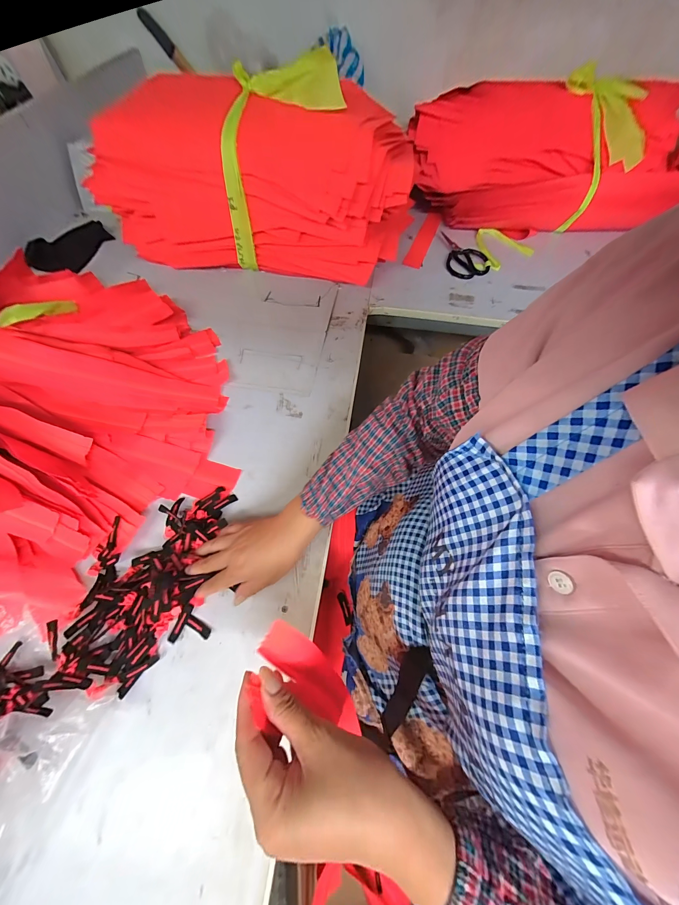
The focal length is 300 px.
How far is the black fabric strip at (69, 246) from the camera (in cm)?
78.6
